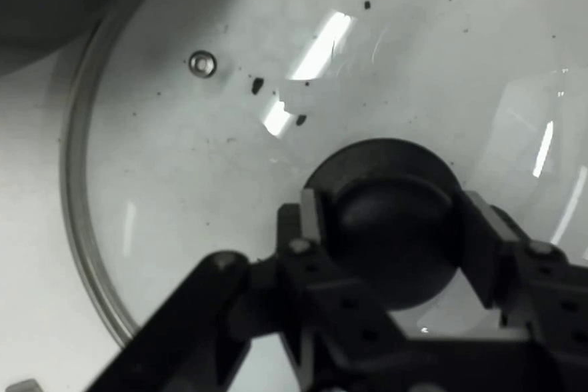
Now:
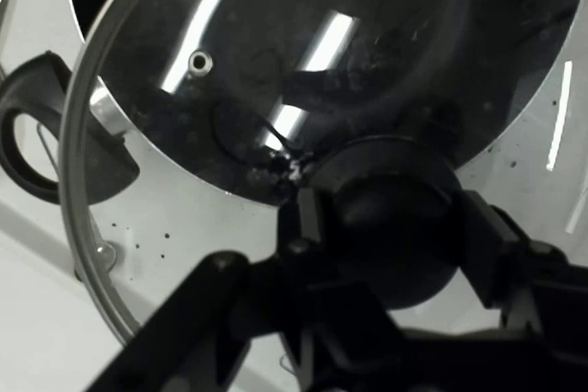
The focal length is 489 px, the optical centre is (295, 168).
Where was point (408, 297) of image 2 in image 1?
on the gripper
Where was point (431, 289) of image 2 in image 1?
on the gripper
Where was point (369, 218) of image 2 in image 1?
moved
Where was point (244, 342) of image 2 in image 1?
on the gripper
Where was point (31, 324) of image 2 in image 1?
out of view
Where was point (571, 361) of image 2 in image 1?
on the gripper
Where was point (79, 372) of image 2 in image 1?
out of view
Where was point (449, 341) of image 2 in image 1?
on the gripper
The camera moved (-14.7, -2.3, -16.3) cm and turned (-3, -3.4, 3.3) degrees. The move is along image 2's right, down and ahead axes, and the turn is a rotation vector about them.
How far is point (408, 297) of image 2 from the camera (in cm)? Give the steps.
In image 1: it moves with the camera, so can't triangulate
Estimated depth ≈ 15.8 cm
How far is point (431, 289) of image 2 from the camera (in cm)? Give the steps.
In image 1: it moves with the camera, so can't triangulate
Estimated depth ≈ 15.8 cm
